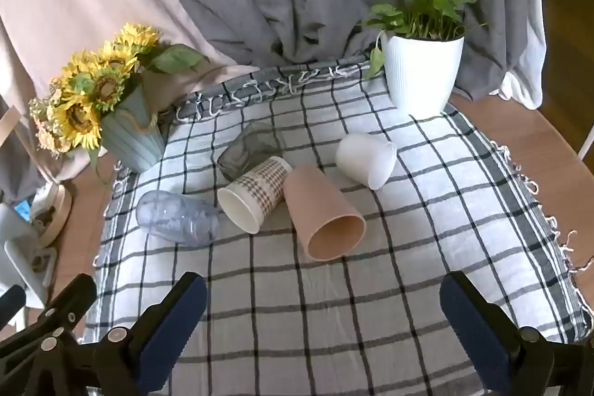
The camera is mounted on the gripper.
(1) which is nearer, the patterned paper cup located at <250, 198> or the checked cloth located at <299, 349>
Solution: checked cloth
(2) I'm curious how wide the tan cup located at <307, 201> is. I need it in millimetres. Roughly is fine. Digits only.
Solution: 67
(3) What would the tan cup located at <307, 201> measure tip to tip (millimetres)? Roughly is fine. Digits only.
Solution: 119
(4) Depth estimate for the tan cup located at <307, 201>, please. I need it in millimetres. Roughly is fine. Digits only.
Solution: 326
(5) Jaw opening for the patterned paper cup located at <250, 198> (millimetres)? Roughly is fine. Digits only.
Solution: 60
